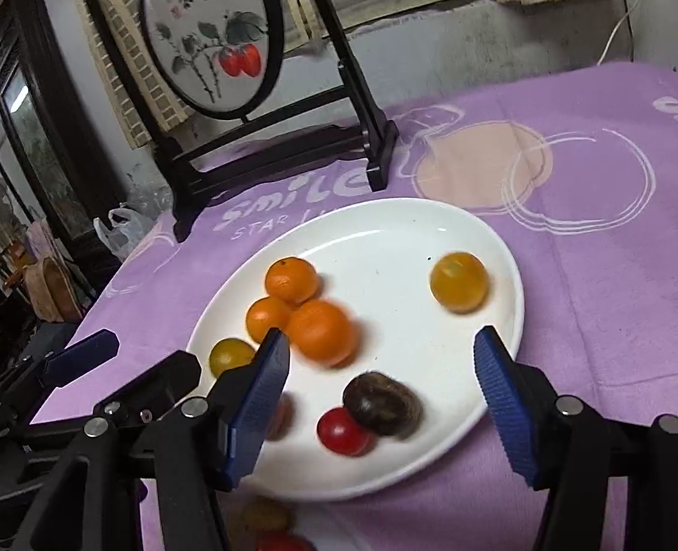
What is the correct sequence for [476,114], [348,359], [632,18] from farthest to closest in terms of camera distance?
[632,18]
[476,114]
[348,359]

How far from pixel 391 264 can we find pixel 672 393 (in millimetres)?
230

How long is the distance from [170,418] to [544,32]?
1101 mm

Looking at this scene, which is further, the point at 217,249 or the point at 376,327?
the point at 217,249

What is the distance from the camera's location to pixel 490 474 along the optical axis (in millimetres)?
160

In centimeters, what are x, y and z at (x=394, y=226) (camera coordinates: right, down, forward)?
(4.8, -4.2, 31.4)

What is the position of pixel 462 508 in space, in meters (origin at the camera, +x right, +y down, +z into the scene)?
(0.058, 0.121, 0.154)

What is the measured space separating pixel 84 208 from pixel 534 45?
180.4cm

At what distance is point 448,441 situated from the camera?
15.2 centimetres

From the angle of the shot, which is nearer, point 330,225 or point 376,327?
point 376,327

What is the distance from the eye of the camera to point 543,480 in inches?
2.38

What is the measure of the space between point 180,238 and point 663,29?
51.37 inches

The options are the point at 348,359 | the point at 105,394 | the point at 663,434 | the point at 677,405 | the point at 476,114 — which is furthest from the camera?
the point at 476,114

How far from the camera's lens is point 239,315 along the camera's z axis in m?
0.324

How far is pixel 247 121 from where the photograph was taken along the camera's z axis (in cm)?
47.5

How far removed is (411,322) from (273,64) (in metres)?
0.323

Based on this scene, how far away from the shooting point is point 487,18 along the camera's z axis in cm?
74.7

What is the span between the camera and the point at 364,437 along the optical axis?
7.21 inches

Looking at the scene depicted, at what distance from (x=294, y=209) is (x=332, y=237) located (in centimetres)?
11.1

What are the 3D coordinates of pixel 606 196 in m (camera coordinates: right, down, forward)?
(0.215, -0.060, 0.237)

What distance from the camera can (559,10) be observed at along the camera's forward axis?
65.6cm

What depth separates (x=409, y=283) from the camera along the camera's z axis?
0.279 m

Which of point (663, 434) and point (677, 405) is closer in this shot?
point (663, 434)
